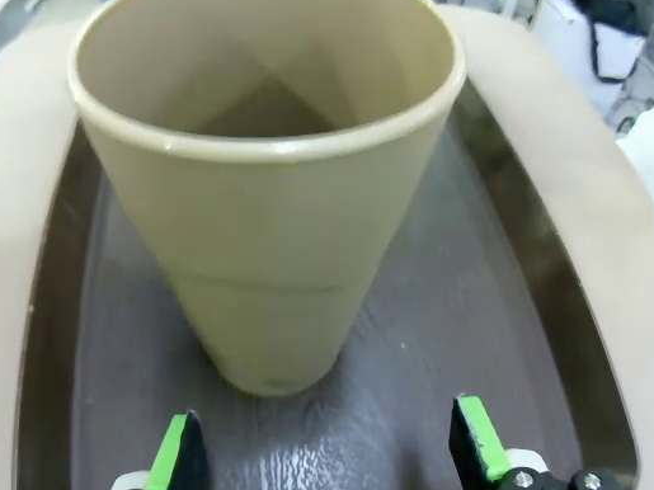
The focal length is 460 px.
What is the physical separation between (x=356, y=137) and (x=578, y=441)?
0.699 feet

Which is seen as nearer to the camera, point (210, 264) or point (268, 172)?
point (268, 172)

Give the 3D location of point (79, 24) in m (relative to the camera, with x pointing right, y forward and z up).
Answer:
(-0.259, 0.402, 0.241)

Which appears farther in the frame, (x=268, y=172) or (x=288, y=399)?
(x=288, y=399)

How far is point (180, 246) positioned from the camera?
9.4cm

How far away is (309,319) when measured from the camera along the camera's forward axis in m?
0.12

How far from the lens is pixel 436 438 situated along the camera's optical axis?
0.19 meters

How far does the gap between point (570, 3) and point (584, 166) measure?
181.8 centimetres

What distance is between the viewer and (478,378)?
21.4cm

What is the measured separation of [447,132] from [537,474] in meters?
0.27

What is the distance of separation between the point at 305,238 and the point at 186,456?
0.242 ft

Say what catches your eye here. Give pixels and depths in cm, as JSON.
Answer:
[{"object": "tumbler", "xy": [267, 206], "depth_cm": 7.7}]

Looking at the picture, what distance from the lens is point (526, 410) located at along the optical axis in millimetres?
206

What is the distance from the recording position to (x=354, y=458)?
18.6 centimetres

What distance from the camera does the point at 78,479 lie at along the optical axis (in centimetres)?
16.2

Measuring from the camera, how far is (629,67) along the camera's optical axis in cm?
168.0

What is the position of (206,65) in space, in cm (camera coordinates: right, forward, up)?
(-3.8, 13.5, 5.8)

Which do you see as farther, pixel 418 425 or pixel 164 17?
pixel 418 425
